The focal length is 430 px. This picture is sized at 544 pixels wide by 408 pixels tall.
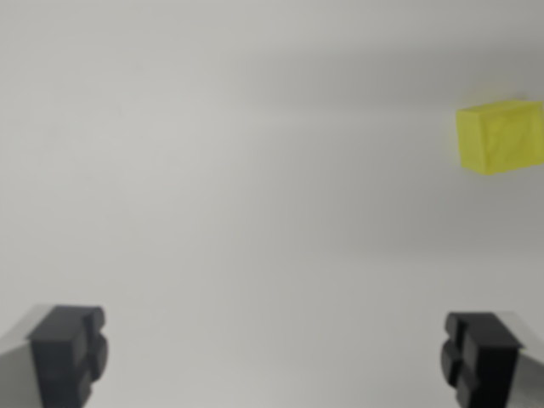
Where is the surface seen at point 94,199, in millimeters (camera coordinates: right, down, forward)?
(-191, -6, 451)

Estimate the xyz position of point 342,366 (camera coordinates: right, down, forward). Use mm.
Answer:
(73, 185, 495)

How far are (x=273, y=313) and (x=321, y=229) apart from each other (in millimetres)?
110

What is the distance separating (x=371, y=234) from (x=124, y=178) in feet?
0.860

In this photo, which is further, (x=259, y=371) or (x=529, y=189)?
(x=259, y=371)

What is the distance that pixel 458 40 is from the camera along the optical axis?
0.399 m

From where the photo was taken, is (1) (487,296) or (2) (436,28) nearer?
(2) (436,28)

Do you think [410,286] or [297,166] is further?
[410,286]

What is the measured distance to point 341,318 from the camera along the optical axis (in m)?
0.477

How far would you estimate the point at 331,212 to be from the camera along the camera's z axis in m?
0.445

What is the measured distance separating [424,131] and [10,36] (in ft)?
1.334

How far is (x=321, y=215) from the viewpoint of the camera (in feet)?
1.465

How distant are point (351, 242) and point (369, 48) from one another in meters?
0.192

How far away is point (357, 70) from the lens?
0.408m

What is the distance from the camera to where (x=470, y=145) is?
1.285ft

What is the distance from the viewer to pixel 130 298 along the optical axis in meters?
0.478

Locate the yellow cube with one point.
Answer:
[501, 136]

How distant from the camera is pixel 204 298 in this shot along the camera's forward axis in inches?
18.73
